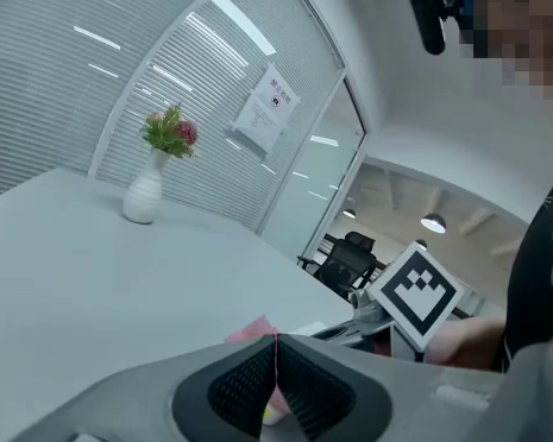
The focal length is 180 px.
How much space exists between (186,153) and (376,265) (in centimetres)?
189.3

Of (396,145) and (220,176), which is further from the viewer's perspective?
(396,145)

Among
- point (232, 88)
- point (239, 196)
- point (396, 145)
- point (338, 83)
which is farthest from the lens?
point (396, 145)

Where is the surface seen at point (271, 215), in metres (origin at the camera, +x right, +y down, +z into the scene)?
(-0.043, -0.050, 1.619)

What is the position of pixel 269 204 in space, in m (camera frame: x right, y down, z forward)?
(-0.058, -0.132, 1.466)

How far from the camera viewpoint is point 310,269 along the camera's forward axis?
6.717ft

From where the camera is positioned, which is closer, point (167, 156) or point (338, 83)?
point (167, 156)

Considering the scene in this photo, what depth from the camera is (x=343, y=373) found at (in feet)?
0.17

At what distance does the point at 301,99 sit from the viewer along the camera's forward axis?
4.180ft

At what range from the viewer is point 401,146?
6.581ft

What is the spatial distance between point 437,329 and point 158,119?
607 millimetres

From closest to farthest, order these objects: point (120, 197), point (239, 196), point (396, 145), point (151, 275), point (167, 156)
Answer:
point (151, 275) < point (167, 156) < point (120, 197) < point (239, 196) < point (396, 145)

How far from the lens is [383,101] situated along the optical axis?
2.13 meters

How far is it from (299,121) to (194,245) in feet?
4.22

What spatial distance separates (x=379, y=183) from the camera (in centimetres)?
403.8

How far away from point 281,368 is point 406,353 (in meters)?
0.10

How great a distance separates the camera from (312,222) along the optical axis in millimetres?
2123

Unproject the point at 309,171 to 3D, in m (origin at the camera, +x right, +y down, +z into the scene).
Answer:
(0.332, -0.502, 1.780)

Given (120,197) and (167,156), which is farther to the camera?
(120,197)

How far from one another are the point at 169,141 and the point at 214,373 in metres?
0.52

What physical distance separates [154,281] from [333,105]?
2074 mm

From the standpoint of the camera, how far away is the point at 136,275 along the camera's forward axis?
0.788 feet

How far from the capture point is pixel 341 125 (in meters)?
1.88
